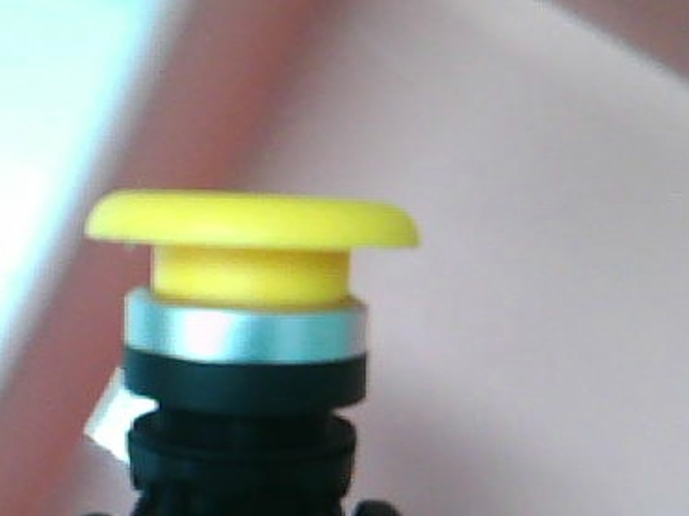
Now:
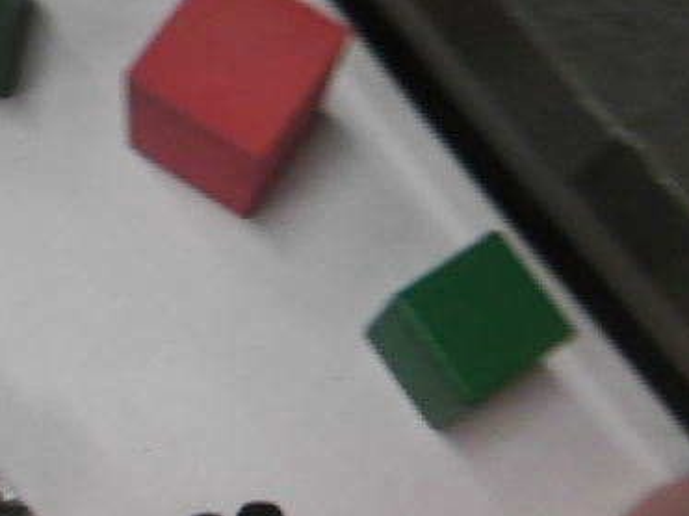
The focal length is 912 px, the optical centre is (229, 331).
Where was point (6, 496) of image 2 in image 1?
out of view
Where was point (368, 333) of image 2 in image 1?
out of view
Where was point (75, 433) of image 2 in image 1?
out of view
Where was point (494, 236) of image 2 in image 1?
out of view
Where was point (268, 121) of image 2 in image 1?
out of view
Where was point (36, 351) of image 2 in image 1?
out of view
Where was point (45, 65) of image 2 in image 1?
out of view
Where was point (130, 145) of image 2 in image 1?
out of view
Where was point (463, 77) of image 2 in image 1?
out of view
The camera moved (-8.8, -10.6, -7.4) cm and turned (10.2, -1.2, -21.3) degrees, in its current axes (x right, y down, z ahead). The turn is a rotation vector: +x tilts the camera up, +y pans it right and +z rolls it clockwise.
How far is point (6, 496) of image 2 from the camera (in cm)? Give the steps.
Same point in image 1: out of view, so can't triangulate
Depth by eye ≈ 31.6 cm
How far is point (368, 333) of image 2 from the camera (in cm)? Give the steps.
Same point in image 1: out of view, so can't triangulate
Depth by eye ≈ 36.4 cm
